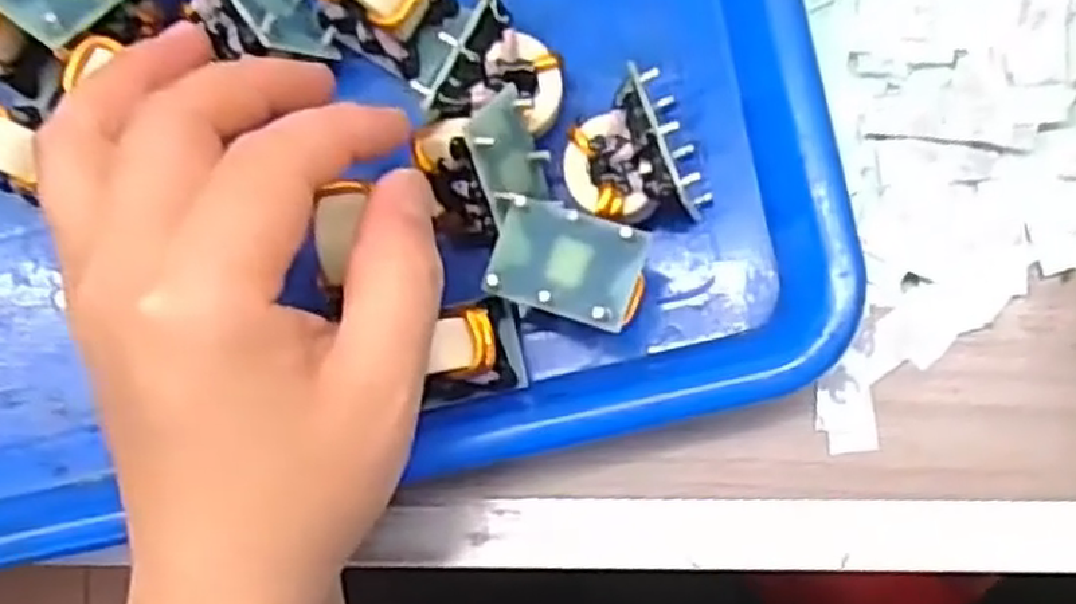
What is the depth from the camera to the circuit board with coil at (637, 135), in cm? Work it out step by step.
Edges: (637, 66), (637, 226)
Actual size parallel to the image plane ≈ 4.3 cm
Apparent size = 226 − 66 = 160 px
Focal length ≈ 960 px
Depth = focal length × actual size ÷ apparent size = 960 × 4.3 ÷ 160 = 25.8 cm
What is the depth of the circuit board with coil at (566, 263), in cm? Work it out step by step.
Edges: (493, 246), (645, 288)
Actual size parallel to the image plane ≈ 4.2 cm
Apparent size = √((645 − 493)² + (288 − 246)²) = 158 px
Depth = focal length × actual size ÷ apparent size = 960 × 4.2 ÷ 158 = 25.5 cm
